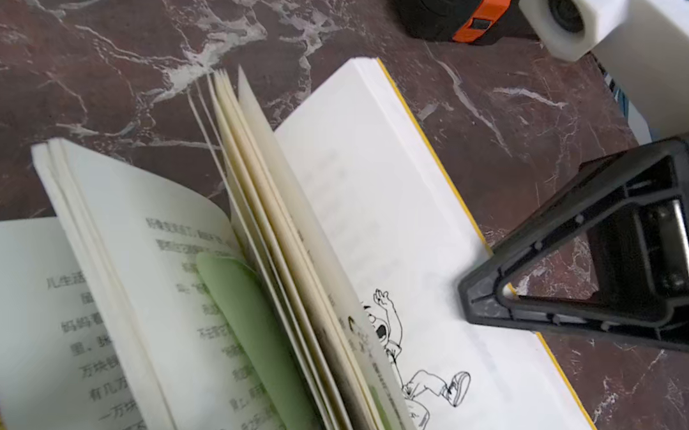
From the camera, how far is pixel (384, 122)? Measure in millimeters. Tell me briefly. It's roughly 164 millimeters from the lens.
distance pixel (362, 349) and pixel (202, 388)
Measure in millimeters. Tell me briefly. Around 49 millimeters, point to point.
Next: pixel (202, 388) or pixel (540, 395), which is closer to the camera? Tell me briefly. It's pixel (202, 388).
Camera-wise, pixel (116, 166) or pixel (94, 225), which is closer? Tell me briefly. The nearer one is pixel (94, 225).
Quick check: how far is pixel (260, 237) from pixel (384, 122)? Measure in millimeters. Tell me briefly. Roughly 62 millimeters.
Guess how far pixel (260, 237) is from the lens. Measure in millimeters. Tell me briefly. Roughly 138 millimeters from the viewpoint.
